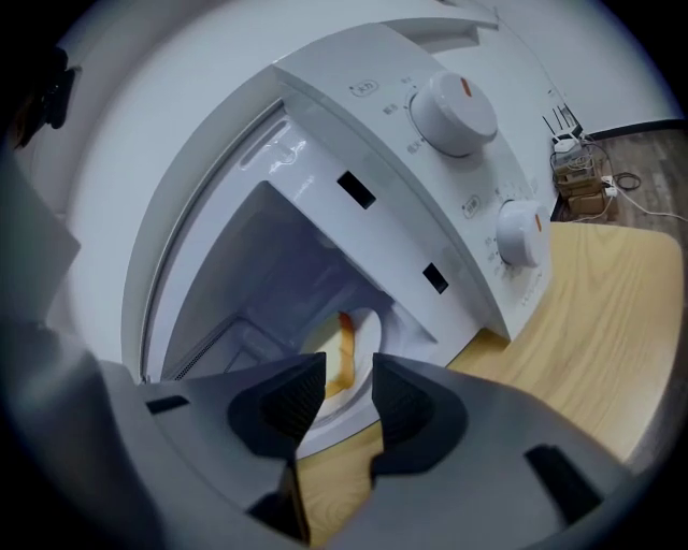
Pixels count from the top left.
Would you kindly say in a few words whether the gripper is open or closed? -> It is open
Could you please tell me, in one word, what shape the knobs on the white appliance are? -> Round
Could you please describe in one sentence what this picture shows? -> A gripper reaches towards an open white microwave on a wooden table, with a yellow and orange item on a white dish at the opening.
Please report the distance between the lens and the white plate @ (370, 322). Use inches. -> Approximately 7.5 inches.
